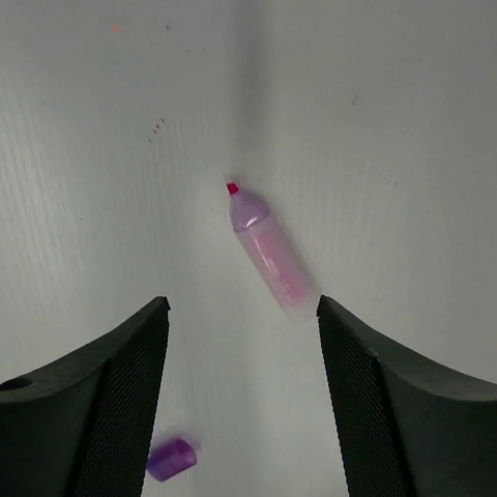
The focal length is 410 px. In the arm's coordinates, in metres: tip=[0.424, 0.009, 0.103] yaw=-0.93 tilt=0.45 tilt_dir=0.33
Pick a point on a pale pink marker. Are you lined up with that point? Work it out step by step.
Pale pink marker: pixel (256, 228)
Spot straight below the gripper: (218, 217)
Gap right in the picture ≈ 0.022 m
Gap up in the picture ≈ -0.009 m
Picture right, in the arm's axes = (cos(yaw), sin(yaw)) = (cos(-0.93), sin(-0.93)) = (0.598, -0.802)
Picture up, in the arm's axes = (-sin(yaw), cos(yaw)) = (0.802, 0.598)
Move = gap right × picture right + gap up × picture up = 0.022 × (0.598, -0.802) + (-0.009) × (0.802, 0.598) = (0.006, -0.023) m
Target = tip + move = (0.424, 0.009) + (0.006, -0.023) = (0.430, -0.014) m
Length of the move = √(0.006² + (-0.023)²) = 0.024 m
Lined up (within 0.02 m)? 0.024 ≥ 0.02, so no
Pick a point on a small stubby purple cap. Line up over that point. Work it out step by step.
Small stubby purple cap: pixel (173, 456)
Spot straight below the gripper: (218, 217)
Gap right in the picture ≈ -0.042 m
Gap up in the picture ≈ -0.185 m
Picture right, in the arm's axes = (cos(yaw), sin(yaw)) = (cos(-0.93), sin(-0.93)) = (0.598, -0.802)
Picture up, in the arm's axes = (-sin(yaw), cos(yaw)) = (0.802, 0.598)
Move = gap right × picture right + gap up × picture up = -0.042 × (0.598, -0.802) + (-0.185) × (0.802, 0.598) = (-0.173, -0.077) m
Target = tip + move = (0.424, 0.009) + (-0.173, -0.077) = (0.251, -0.068) m
Length of the move = √((-0.173)² + (-0.077)²) = 0.189 m
Lined up already (within 0.02 m)? 0.189 ≥ 0.02, so no
